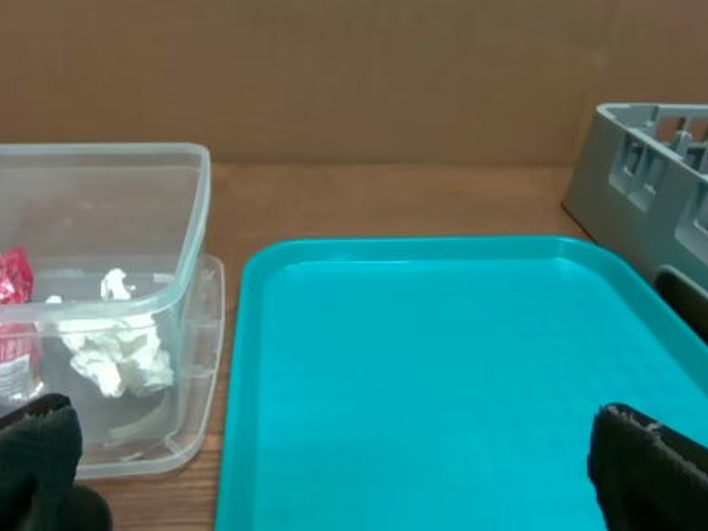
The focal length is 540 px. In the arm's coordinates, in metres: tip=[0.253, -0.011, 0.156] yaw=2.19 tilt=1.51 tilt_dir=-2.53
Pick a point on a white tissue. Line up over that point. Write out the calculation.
White tissue: pixel (121, 359)
Going straight down, the gripper lands: below the image
Offset right in the image ≈ -0.101 m
Offset up in the image ≈ 0.132 m
Image right, in the arm's axes = (cos(yaw), sin(yaw)) = (cos(2.19), sin(2.19)) = (-0.580, 0.814)
Image up, in the arm's axes = (-sin(yaw), cos(yaw)) = (-0.814, -0.580)
Move = offset right * image right + offset up * image up = -0.101 * (-0.580, 0.814) + 0.132 * (-0.814, -0.580) = (-0.049, -0.159) m
Goal = tip + move = (0.253, -0.011) + (-0.049, -0.159) = (0.204, -0.170) m
Length of the move = sqrt((-0.049)^2 + (-0.159)^2) = 0.166 m
Lined up before the move (within 0.02 m)? 0.166 >= 0.02, so no
